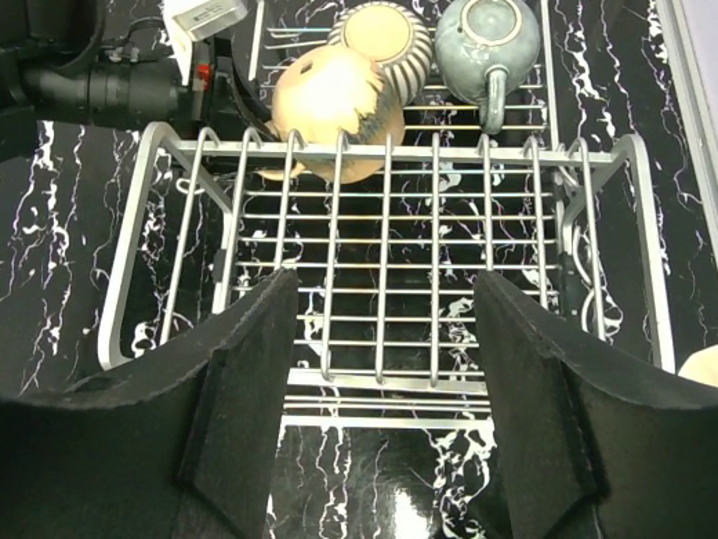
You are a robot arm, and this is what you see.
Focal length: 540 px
Input: Where should a robot be, right or left of the grey-green cup near (489, 28), to pull it away from the side edge of the picture it's nearest?
a: right
b: left
Output: b
Input: In the camera's view, shifting the gripper which way, left or right, would narrow the sideways gap to the grey-green cup near (489, 28)?
a: left
b: right
Output: b
